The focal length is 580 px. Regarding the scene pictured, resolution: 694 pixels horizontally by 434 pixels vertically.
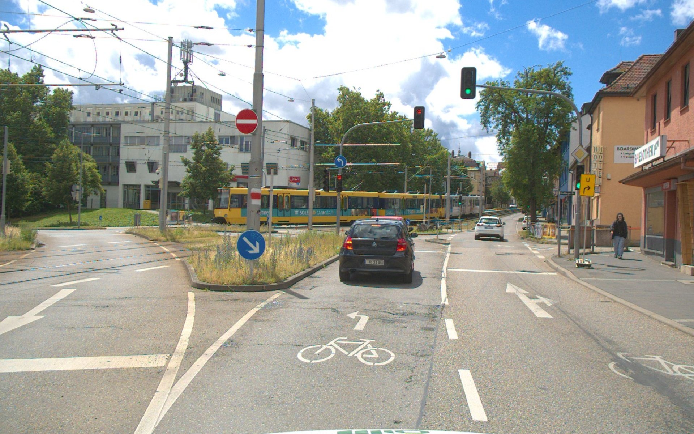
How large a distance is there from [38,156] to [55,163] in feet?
52.8

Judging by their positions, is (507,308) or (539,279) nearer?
(507,308)

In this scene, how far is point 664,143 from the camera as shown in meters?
17.4

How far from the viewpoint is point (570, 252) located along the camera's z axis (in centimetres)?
2311

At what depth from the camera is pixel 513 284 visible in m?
13.7

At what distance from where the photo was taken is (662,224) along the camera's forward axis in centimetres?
2085

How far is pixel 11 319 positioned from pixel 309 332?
432 centimetres

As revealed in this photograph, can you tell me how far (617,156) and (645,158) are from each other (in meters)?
16.1

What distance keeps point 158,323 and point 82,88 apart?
1221 centimetres

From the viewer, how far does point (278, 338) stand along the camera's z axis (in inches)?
287

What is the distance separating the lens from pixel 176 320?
8.36 metres

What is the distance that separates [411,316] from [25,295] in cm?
707

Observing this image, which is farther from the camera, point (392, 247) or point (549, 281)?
point (549, 281)

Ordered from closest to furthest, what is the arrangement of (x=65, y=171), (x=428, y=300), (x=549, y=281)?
(x=428, y=300), (x=549, y=281), (x=65, y=171)

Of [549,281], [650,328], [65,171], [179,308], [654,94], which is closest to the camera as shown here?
[650,328]

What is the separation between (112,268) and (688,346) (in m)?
13.5

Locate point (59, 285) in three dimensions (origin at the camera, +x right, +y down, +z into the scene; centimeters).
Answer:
(-604, 142, 1205)

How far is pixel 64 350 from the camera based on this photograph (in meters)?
6.59

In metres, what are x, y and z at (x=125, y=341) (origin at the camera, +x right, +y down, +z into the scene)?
(-2.75, 1.48, 7.05)

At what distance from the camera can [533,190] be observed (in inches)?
1826

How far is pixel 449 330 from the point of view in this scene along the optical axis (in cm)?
809

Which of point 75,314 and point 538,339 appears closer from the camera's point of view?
point 538,339

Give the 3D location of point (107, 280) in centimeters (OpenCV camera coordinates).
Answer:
(-540, 140, 1288)
